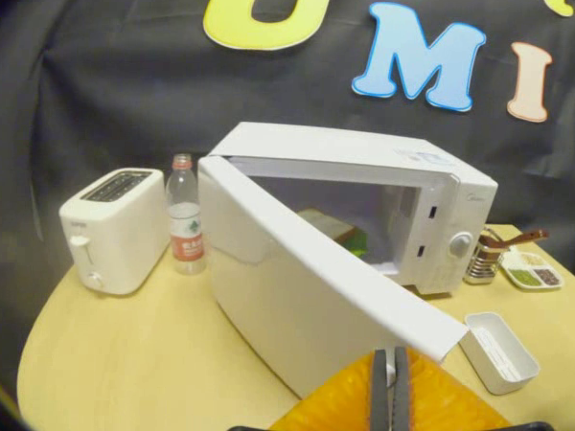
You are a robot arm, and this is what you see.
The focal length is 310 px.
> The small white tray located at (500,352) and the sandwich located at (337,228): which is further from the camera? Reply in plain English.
The sandwich is further.
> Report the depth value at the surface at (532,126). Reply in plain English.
The depth is 69.8 cm.
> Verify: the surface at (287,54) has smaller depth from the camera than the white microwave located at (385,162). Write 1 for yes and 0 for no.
0
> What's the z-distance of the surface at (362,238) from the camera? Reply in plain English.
About 59.2 cm.
